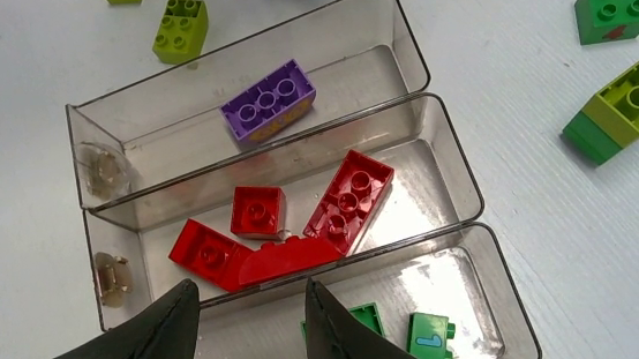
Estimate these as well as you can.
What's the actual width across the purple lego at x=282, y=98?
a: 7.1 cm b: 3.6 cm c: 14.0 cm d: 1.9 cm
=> b
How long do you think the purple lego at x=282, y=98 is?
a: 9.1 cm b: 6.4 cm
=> b
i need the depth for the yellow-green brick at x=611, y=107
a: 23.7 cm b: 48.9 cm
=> a
